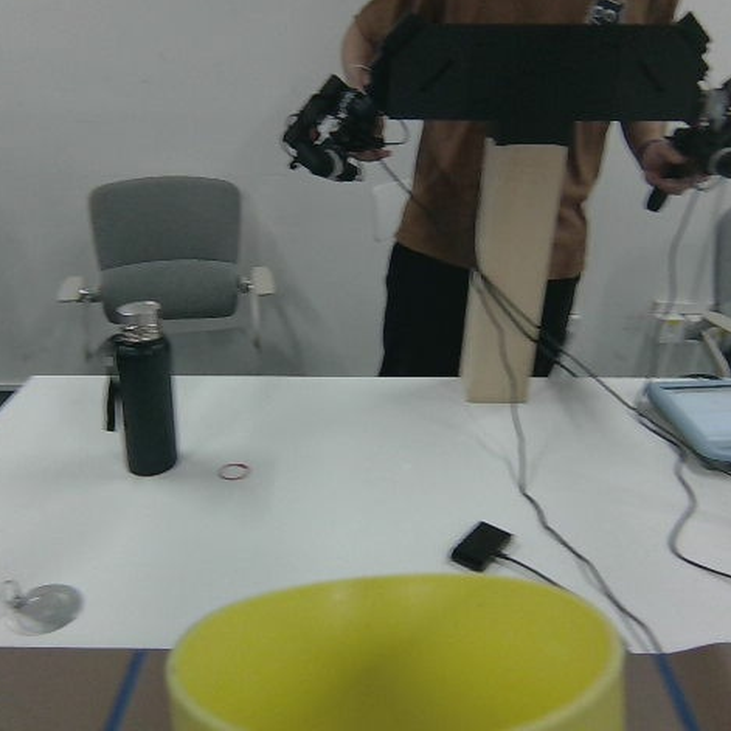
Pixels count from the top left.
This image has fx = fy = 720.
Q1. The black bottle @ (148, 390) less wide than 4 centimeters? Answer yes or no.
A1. No

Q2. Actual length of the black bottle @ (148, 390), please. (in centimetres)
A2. 20.5 centimeters

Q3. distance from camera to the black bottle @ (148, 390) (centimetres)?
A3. 82.9 centimeters

